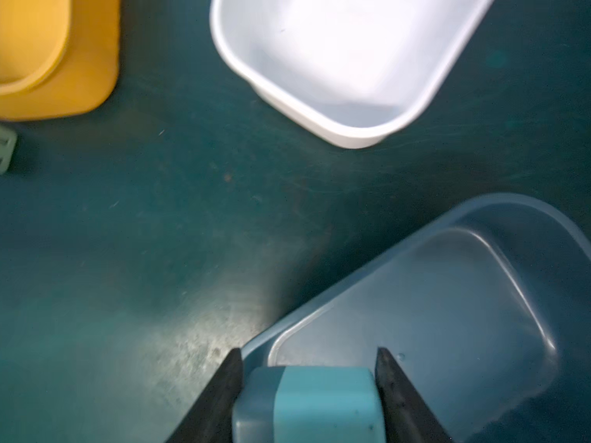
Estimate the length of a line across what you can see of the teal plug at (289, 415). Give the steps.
Real size ≈ 4.3 cm
Endpoints: (232, 415), (382, 415)
Apparent size = 382 - 232 = 150 px
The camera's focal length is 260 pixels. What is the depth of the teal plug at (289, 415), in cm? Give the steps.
Depth = focal length * real size / apparent size = 260 * 4.3 / 150 = 7.5 cm
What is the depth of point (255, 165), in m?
0.243
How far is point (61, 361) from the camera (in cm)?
24.1
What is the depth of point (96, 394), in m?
0.236
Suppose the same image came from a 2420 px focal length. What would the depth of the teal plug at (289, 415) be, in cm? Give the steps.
Depth = focal length * real size / apparent size = 2420 * 4.3 / 150 = 69.4 cm
